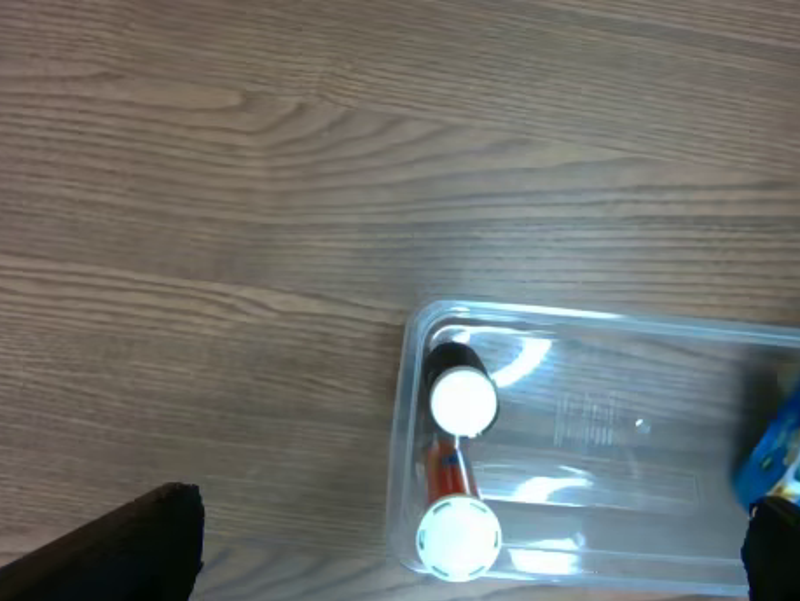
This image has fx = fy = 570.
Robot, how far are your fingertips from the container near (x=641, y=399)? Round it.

30 centimeters from the fingertips.

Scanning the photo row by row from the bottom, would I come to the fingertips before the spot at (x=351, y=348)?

Yes.

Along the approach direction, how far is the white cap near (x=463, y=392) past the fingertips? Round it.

Roughly 14 centimeters ahead of the tips.

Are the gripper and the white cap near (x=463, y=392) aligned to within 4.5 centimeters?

No.

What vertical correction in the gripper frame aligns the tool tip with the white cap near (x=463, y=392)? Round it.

The up/down move of the end effector in its own frame that lines it up with the white cap near (x=463, y=392) is 7 centimeters down.

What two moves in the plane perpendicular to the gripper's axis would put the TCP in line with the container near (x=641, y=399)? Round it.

It's 11 centimeters to the right and 14 centimeters down in the gripper's frame.

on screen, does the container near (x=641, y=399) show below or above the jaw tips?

The container near (x=641, y=399) appears above the jaw tips in the picture.

